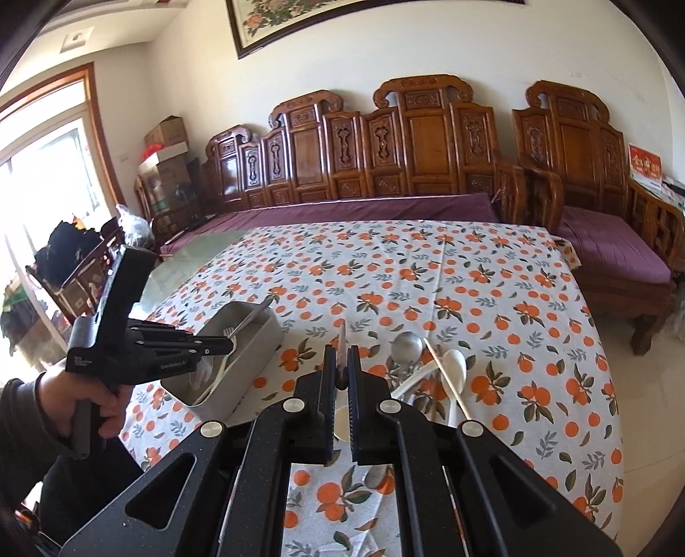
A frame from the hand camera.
The depth of the spot at pixel x=235, y=148 minus the depth of the spot at pixel x=288, y=372 comes out to 125 cm.
Along the camera's viewing axis, the spot at pixel x=358, y=277 is 53 cm out.
Measured from the camera, the spot at pixel x=543, y=350 is 29 cm away.
From where the picture was taken, the spot at pixel x=467, y=436 is about 6 cm away.
